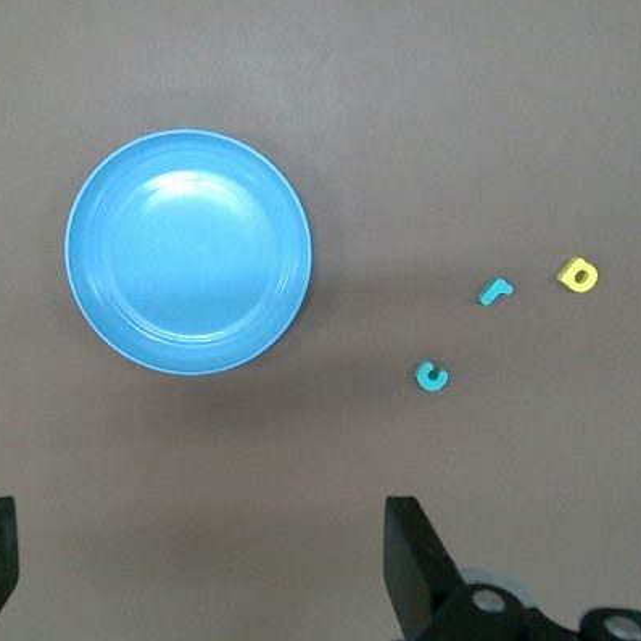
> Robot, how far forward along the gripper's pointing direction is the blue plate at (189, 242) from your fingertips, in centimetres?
35.6 centimetres
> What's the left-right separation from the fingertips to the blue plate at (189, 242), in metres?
left by 0.033 metres
